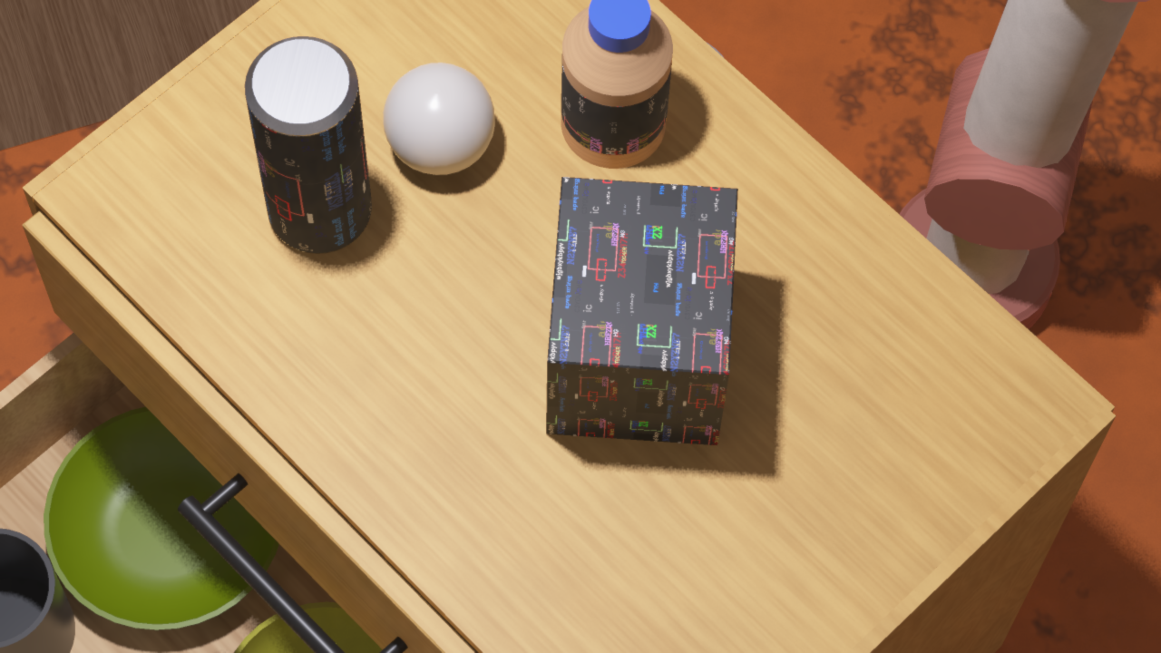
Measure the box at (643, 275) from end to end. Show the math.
Real span ~ 12.8 cm
Edge pixels: (633, 438), (650, 182)
Span in the image = sqrt((650 - 633)**2 + (438 - 182)**2) = 257 px
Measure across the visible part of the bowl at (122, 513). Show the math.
Real span ~ 13.0 cm
Edge pixels: (66, 456), (219, 613)
Span in the image = sqrt((219 - 66)**2 + (613 - 456)**2) = 219 px
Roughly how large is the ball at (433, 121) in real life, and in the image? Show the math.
Real span ~ 5.5 cm
Edge pixels: (389, 143), (488, 94)
Span in the image = sqrt((488 - 389)**2 + (143 - 94)**2) = 110 px
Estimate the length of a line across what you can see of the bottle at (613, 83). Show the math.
Real span ~ 5.4 cm
Edge pixels: (561, 82), (670, 85)
Span in the image = sqrt((670 - 561)**2 + (85 - 82)**2) = 109 px
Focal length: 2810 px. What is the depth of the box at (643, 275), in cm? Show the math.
Distance from the camera = focal length * real span / span in the image = 2810 * 12.8 / 257 = 140.0 cm
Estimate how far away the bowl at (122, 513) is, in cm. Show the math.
Distance from the camera = focal length * real span / span in the image = 2810 * 13.0 / 219 = 166.8 cm
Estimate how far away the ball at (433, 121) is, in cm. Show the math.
Distance from the camera = focal length * real span / span in the image = 2810 * 5.5 / 110 = 140.5 cm
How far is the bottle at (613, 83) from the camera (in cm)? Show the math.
Distance from the camera = focal length * real span / span in the image = 2810 * 5.4 / 109 = 139.2 cm
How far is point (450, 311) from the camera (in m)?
1.409
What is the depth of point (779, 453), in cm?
138.0
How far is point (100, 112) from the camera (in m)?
2.612
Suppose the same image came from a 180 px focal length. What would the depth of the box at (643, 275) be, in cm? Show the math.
Distance from the camera = focal length * real span / span in the image = 180 * 12.8 / 257 = 9.0 cm
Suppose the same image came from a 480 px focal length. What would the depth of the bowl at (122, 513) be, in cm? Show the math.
Distance from the camera = focal length * real span / span in the image = 480 * 13.0 / 219 = 28.5 cm
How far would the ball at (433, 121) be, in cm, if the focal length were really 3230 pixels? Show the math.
Distance from the camera = focal length * real span / span in the image = 3230 * 5.5 / 110 = 161.5 cm
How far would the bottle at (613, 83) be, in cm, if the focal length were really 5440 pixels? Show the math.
Distance from the camera = focal length * real span / span in the image = 5440 * 5.4 / 109 = 269.5 cm
